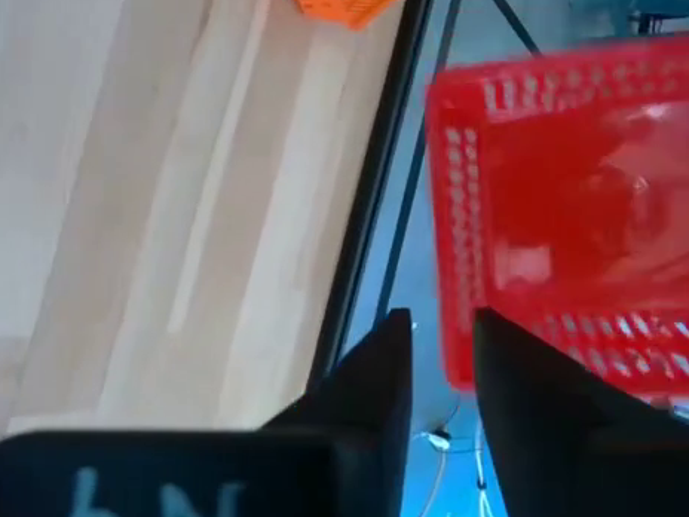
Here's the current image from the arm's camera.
How far does the camera sit from point 88,266?
approx. 11.9 inches

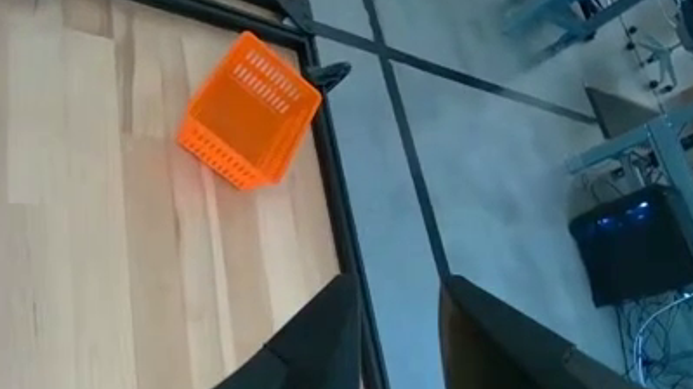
How far does the camera sit from point 669,353?
approx. 105.3 inches

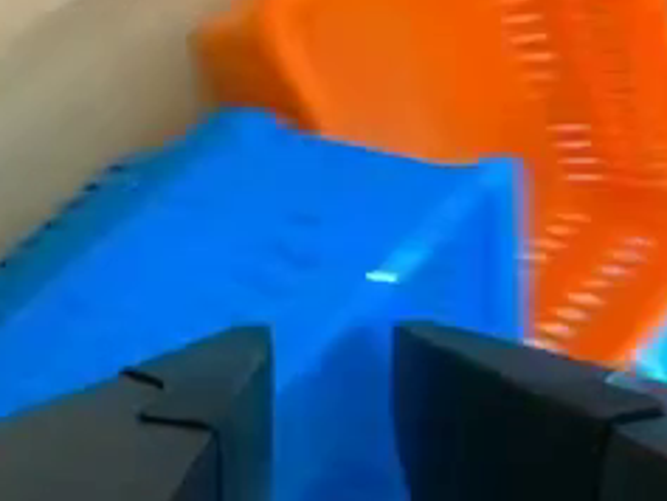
How far does the camera sit from point 426,443?
approx. 3.8 inches

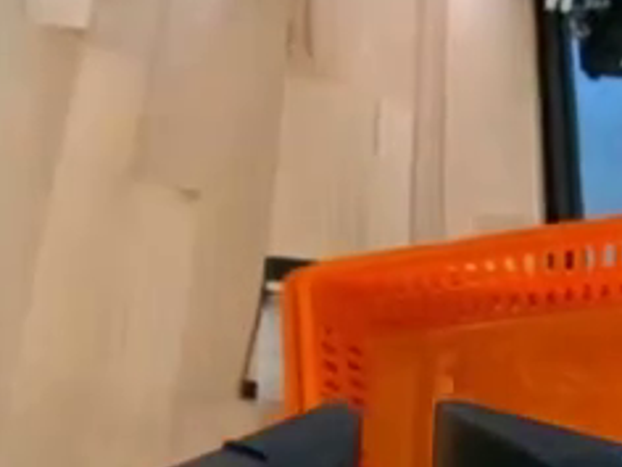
How far does the camera sit from point 454,162?
approx. 25.5 inches

